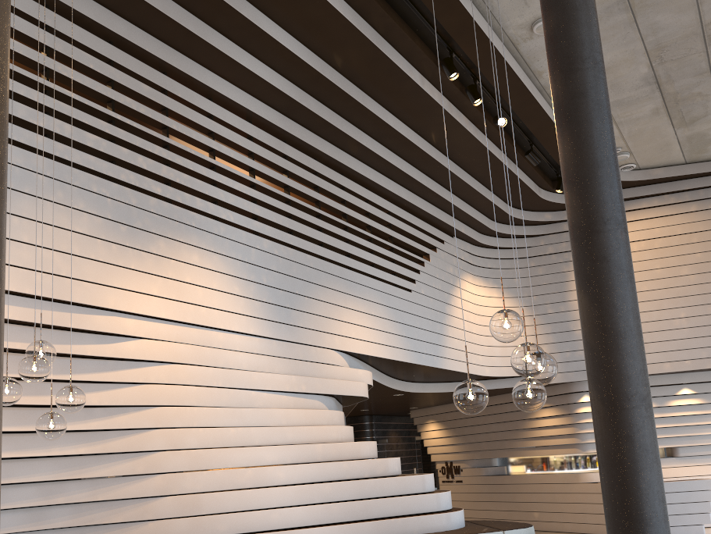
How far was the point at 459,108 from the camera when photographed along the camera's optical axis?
29.8 feet

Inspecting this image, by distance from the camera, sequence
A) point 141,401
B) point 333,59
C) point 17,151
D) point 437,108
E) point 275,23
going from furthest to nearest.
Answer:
point 437,108
point 333,59
point 275,23
point 141,401
point 17,151

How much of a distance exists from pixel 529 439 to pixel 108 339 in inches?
393

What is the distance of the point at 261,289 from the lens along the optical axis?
6.92 m

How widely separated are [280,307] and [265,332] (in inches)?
15.5

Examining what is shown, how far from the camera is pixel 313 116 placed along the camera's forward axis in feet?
25.9

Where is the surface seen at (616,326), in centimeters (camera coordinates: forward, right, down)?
(435, 166, 38)

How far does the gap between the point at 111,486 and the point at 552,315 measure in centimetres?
892

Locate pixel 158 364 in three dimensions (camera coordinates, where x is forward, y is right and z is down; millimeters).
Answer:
(5608, -1614, 804)

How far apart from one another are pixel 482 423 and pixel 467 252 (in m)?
4.24

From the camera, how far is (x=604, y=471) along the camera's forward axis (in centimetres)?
423

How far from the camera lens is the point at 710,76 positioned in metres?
9.10

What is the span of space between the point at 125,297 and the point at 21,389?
4.89ft

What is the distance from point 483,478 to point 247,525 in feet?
32.3

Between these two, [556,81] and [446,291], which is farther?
[446,291]

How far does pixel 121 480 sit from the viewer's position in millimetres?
5286

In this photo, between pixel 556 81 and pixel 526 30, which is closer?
pixel 556 81

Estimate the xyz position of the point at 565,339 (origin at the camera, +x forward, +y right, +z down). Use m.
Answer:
(12.10, 3.72, 1.28)

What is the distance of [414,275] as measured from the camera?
10.1 m

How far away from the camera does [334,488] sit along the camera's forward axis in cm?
603

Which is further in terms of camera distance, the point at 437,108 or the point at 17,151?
the point at 437,108

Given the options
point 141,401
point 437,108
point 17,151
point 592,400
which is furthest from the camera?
point 437,108

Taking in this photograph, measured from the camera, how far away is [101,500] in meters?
5.56
